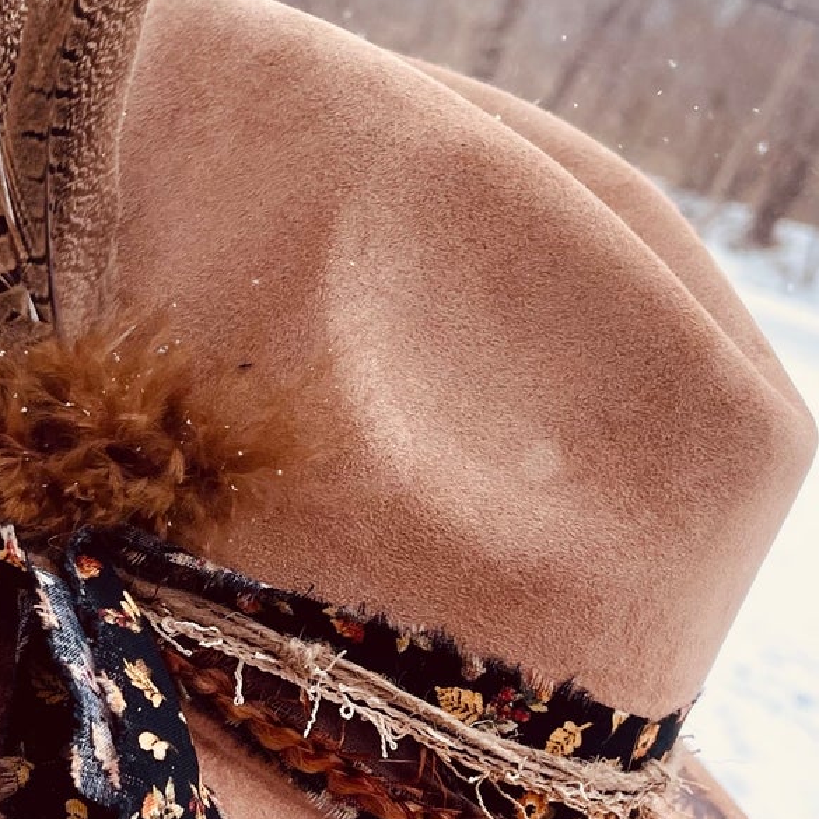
distance camera the hat crown near (458, 347)
(Unit: cm) Tell me briefly.
The depth is 35.7 centimetres.
Give me the direct distance from the twine cord near (409, 717) to the tan suede hat near (234, 709). (Unit: cm) Tell me briefly.
Around 3.4 centimetres.
What's the distance from my viewpoint to the tan suede hat near (234, 709)? (Unit: cm) Tell me briefly.
I'd say 34.6 centimetres.
What distance separates the twine cord near (409, 717) from the camera? (Unit: cm) Tell me briefly.
The twine cord near (409, 717) sits about 34.5 centimetres away.
the depth at the surface at (144, 492)? (Unit: cm) Tell me briefly.
32.8 centimetres, roughly.
